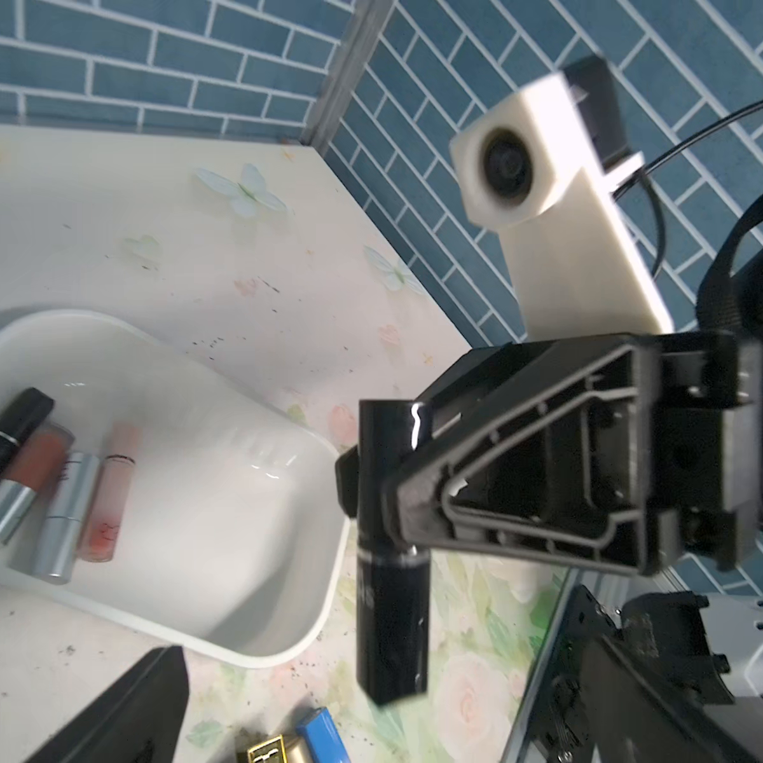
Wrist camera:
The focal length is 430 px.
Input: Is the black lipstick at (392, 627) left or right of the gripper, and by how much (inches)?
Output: right 0.1
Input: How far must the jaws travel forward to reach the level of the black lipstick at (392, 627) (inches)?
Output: 0.5
